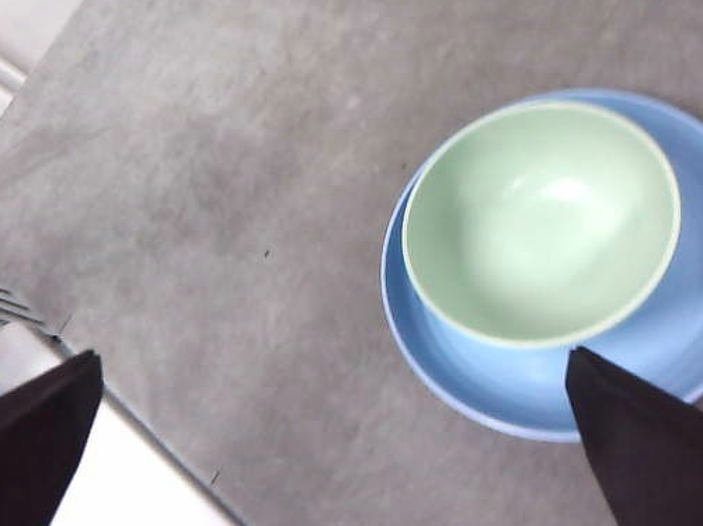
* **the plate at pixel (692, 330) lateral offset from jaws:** Right: 17.8 cm
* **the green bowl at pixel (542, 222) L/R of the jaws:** Right
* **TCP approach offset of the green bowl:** 25.0 cm
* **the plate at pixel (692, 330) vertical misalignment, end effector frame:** Down: 9.6 cm
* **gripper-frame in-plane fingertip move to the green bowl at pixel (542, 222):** Right: 12.5 cm / down: 6.9 cm
